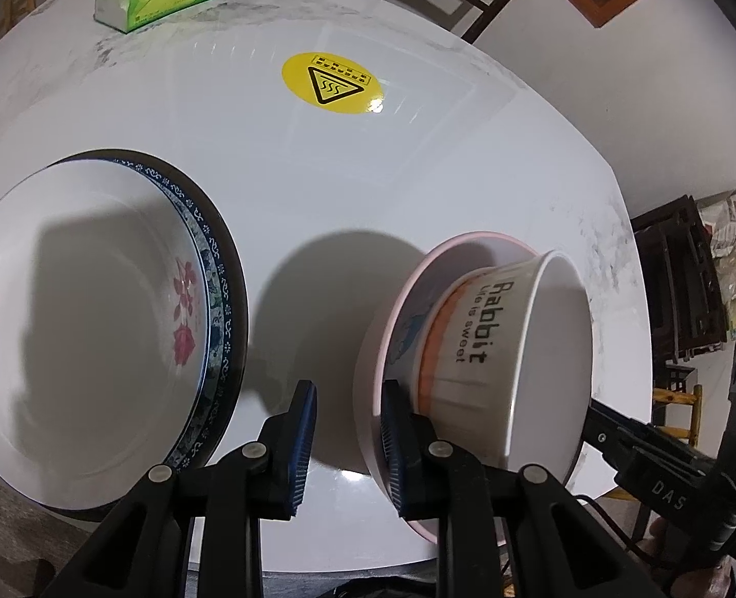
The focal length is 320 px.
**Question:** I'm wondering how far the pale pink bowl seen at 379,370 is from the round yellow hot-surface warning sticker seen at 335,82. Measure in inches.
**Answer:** about 10.3 inches

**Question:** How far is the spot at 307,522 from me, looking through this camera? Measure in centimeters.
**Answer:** about 14.8 centimeters

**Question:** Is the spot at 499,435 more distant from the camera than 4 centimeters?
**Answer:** yes

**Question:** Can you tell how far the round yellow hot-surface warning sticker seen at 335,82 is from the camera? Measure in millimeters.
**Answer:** about 240 millimeters

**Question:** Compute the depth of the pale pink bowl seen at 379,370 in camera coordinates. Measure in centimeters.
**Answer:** about 10.4 centimeters

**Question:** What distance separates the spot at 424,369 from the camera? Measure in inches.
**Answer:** about 4.3 inches

